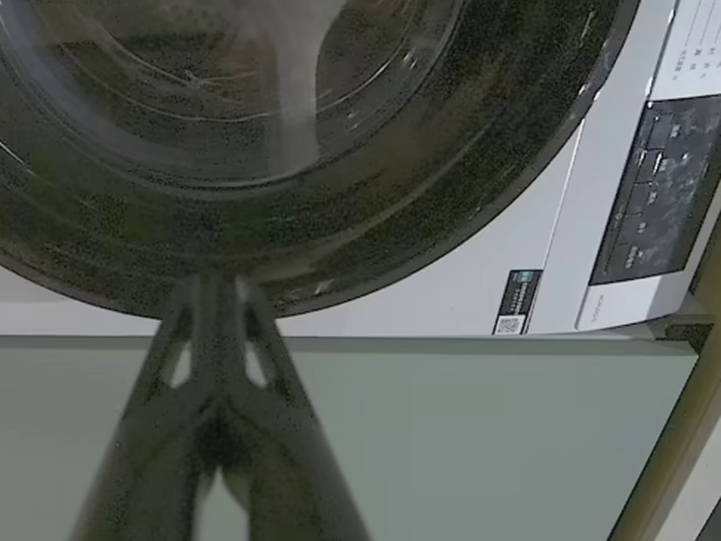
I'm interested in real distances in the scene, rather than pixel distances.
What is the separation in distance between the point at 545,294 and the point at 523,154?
0.158 meters

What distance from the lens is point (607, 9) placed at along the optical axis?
42.8cm

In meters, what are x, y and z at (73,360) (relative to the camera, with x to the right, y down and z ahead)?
(-0.236, 0.077, 0.580)

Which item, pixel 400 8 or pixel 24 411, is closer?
pixel 400 8

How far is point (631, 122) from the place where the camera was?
0.515 metres

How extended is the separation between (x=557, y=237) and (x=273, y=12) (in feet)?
0.871

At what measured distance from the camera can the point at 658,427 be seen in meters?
0.696

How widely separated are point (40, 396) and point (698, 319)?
21.61 inches

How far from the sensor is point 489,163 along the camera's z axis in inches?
19.00

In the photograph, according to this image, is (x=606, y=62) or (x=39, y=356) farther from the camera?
(x=39, y=356)

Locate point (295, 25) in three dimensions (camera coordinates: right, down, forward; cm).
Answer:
(-4.1, -15.7, 45.7)

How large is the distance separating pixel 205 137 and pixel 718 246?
0.407 metres

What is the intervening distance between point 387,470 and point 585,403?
18.1cm

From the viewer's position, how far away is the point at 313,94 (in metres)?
0.478

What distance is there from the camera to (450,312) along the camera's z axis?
1.902 feet

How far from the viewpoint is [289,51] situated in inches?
18.31

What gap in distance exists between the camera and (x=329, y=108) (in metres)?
0.481

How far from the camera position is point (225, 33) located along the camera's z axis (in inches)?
17.92

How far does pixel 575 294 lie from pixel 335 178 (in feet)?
0.723

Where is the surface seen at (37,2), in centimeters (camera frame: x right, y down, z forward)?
(-20.7, -17.3, 42.9)

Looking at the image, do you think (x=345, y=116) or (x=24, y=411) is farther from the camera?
(x=24, y=411)
